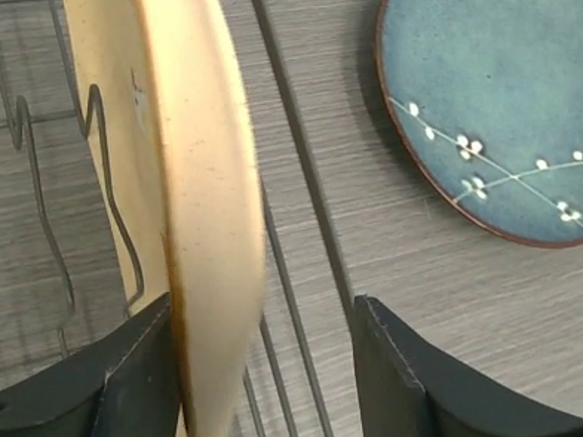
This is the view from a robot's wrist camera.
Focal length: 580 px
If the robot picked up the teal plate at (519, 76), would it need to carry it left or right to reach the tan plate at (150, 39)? left
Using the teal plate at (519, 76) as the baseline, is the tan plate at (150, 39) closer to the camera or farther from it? closer
